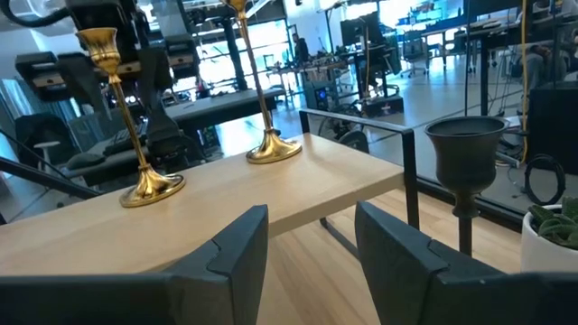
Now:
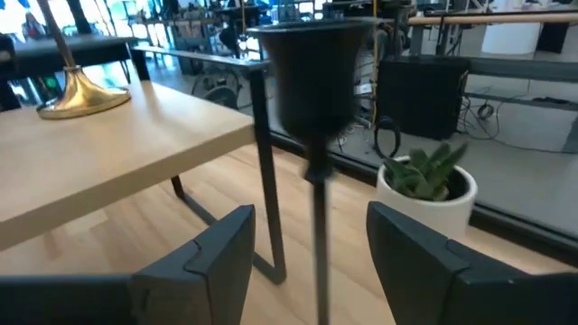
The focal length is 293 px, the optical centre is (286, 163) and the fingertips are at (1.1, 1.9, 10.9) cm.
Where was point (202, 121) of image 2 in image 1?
[362, 168]
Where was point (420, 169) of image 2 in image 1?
[574, 218]
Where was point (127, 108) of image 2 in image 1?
[301, 157]
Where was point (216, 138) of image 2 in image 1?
[376, 182]
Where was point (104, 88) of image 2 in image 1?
[284, 142]
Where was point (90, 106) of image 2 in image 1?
[277, 155]
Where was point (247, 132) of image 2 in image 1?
[398, 178]
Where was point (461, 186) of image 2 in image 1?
out of view
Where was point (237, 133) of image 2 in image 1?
[391, 178]
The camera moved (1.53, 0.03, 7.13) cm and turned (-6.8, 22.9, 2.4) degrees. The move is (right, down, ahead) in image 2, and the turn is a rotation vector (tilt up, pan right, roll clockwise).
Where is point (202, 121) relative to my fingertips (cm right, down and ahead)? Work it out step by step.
In image 1: (362, 168)
Lens distortion: small
Without the rotation = (362, 168) rotated by (6.8, -22.9, -2.4) degrees = (242, 132)
Shift in x = 242 - 202 = 40 px
Pixels from centre = 242 - 286 = -44 px
Depth = (focal length * move right - pixels from centre * move ahead) / shift = (293 * 1.53 - (-44) * 7.13) / 40 = (448.29 - (-313.72)) / 40 = 762.01 / 40 = 19.1 cm
Right of the camera = (x - centre x) * depth / focal length = (202 - 286) * 19.1 / 293 = -5.5 cm
Down from the camera = (y - centre y) * depth / focal length = (121 - 163) * 19.1 / 293 = -2.7 cm
Offset = (right, down, depth) - fingertips = (-5.5, -2.7, 19.1) - (1.1, 1.9, 10.9) = (-6.6, -4.6, 8.2) cm
Between the fingers? no
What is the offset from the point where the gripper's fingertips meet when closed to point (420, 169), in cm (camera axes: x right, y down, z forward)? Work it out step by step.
In image 1: (574, 218)
Lens distortion: small, but there's too little parallax to triangulate reliably
Depth ≈ 23.6 cm
Right of the camera = (x - centre x) * depth / focal length = (420 - 286) * 23.6 / 293 = 10.8 cm
Down from the camera = (y - centre y) * depth / focal length = (169 - 163) * 23.6 / 293 = 0.5 cm
Offset = (right, down, depth) - fingertips = (10.8, 0.5, 23.6) - (1.1, 1.9, 10.9) = (9.7, -1.4, 12.7) cm
Between the fingers? no
